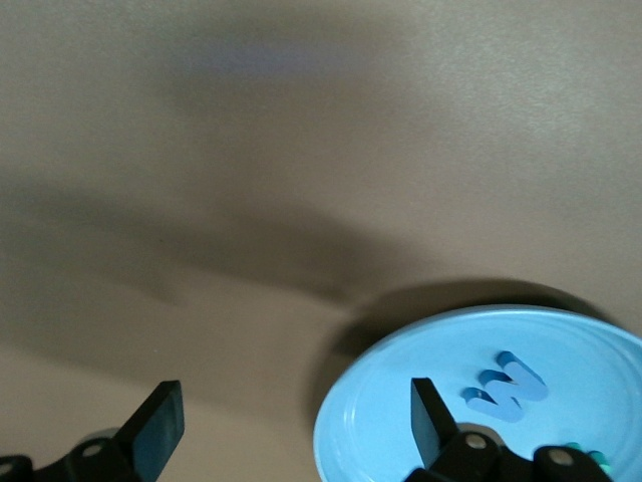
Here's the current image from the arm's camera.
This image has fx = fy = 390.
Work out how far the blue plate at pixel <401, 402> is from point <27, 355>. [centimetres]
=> 24.0 centimeters
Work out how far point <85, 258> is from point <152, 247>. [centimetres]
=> 4.2 centimeters
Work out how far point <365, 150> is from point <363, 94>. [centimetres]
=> 2.3 centimeters
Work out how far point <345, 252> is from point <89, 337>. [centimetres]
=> 17.0 centimeters
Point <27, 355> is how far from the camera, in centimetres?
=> 25.0 centimeters
